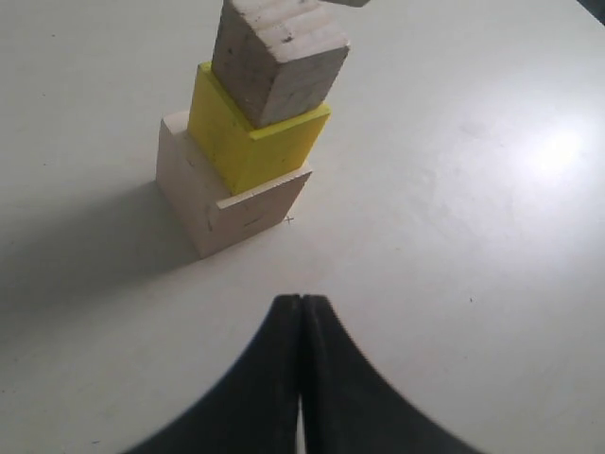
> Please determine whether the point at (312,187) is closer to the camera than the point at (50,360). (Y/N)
N
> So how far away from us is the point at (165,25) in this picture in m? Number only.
0.482
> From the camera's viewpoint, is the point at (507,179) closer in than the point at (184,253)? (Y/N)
N
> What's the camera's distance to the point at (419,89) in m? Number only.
0.552
